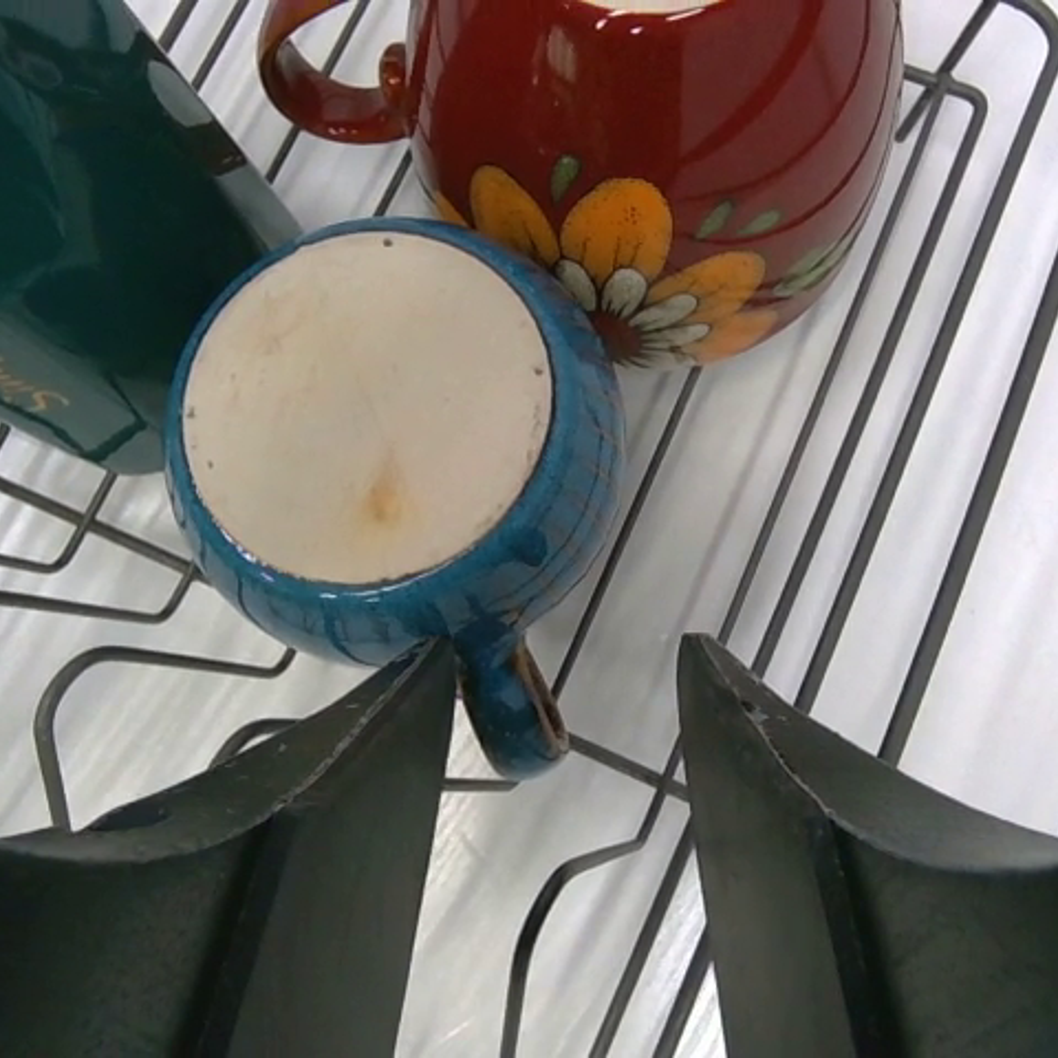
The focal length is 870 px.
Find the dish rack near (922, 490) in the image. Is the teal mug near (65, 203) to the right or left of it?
Left

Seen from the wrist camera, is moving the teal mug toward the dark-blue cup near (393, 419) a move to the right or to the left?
Right

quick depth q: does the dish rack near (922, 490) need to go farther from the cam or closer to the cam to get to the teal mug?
Closer

